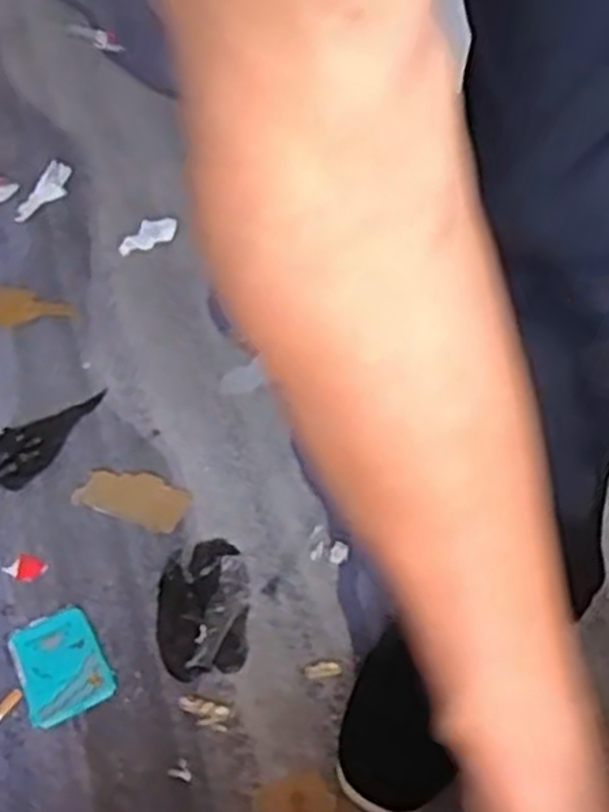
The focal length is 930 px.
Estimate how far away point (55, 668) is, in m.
0.836
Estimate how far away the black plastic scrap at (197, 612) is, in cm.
86.2
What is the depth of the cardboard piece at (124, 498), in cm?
96.3
